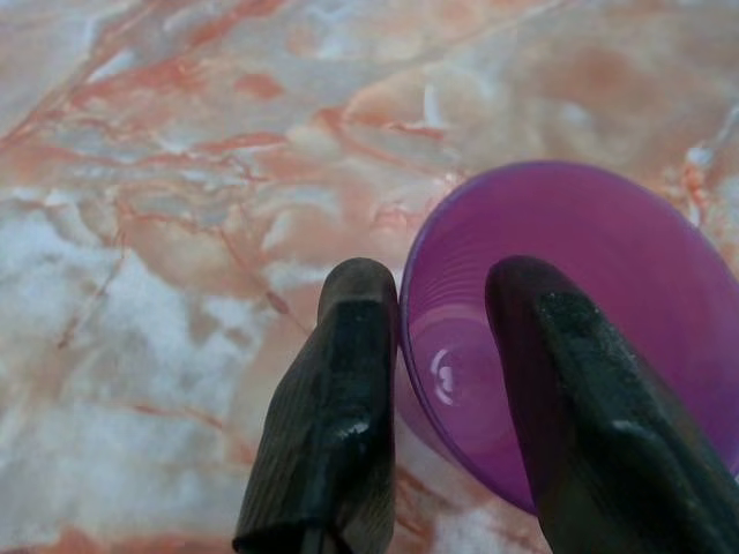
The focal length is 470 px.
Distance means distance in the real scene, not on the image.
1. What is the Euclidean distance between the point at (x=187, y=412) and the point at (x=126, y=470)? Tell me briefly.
Straight line: 1.0 in.
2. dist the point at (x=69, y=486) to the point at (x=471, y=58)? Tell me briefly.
Approximately 10.9 in.
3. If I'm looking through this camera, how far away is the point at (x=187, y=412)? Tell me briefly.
Looks like 6.6 in.
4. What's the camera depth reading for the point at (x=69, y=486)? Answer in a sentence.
Its depth is about 6.1 in.
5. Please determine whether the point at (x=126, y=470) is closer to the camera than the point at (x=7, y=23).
yes
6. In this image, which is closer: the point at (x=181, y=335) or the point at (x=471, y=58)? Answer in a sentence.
The point at (x=181, y=335) sits closer.
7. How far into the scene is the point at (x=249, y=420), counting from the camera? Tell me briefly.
About 6.5 in.
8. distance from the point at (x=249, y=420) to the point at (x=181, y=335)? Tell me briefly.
Roughly 1.8 in.
